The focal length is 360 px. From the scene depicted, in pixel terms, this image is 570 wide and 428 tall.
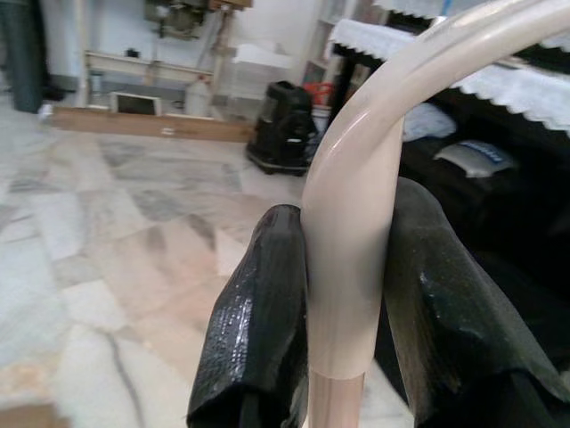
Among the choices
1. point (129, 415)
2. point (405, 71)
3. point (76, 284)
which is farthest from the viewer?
point (76, 284)

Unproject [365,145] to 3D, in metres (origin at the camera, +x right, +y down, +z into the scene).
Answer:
(0.015, -0.012, 0.068)

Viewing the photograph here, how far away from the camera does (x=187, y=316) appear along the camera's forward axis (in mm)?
906

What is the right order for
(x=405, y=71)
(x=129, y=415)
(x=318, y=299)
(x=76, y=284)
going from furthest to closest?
(x=76, y=284), (x=129, y=415), (x=318, y=299), (x=405, y=71)

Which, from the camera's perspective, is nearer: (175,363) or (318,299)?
(318,299)

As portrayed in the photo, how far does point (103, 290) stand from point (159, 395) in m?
0.318

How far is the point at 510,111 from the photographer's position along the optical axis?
1082mm

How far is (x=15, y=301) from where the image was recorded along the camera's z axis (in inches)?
33.04

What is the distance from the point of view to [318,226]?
7.9 cm

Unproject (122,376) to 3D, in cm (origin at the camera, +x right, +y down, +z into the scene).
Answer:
(-34.9, 36.1, 76.2)

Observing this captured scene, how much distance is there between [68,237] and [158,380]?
52.5 cm

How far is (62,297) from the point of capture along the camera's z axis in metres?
0.871

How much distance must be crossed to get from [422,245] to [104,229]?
1.183 meters

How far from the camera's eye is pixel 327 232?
0.256 ft

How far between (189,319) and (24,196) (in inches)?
27.81

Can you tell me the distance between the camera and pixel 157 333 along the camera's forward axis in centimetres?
85.1

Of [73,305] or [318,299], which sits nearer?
[318,299]

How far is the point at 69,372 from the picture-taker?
752 millimetres

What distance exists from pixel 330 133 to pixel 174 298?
953 millimetres

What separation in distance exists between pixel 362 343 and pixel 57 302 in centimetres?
96.9

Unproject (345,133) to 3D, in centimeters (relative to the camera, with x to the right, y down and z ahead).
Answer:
(1.1, -1.4, 6.9)

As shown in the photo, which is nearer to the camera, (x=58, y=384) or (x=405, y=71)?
(x=405, y=71)

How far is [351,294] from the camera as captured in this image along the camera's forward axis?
0.282 ft
